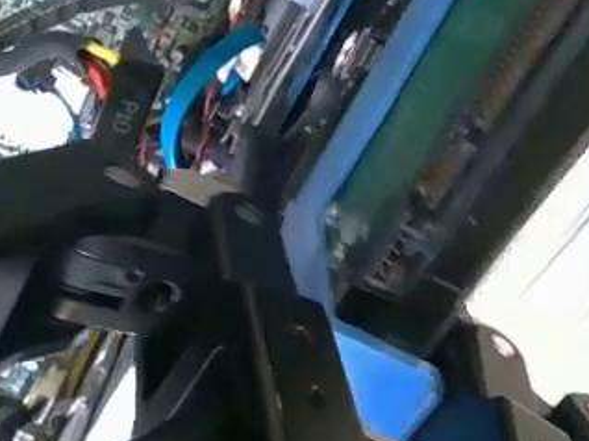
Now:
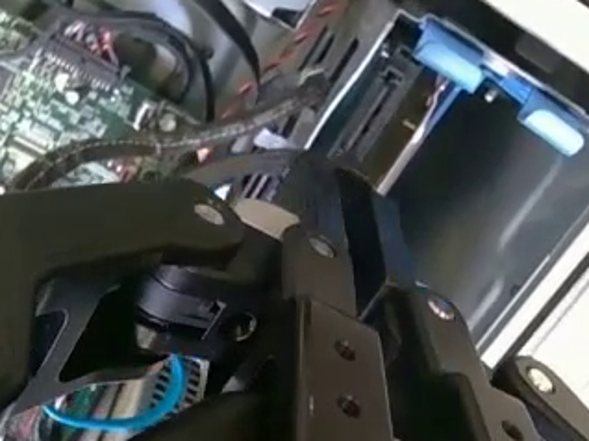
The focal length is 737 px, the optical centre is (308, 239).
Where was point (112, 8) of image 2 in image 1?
out of view
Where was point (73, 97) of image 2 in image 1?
out of view
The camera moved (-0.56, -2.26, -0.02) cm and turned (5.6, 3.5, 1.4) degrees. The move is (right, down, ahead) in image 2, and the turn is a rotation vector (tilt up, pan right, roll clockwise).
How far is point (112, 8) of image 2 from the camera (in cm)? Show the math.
Match in image 1: out of view, so can't triangulate
Depth ≈ 29.9 cm
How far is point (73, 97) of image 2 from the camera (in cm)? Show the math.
Match in image 1: out of view, so can't triangulate
Depth ≈ 31.2 cm
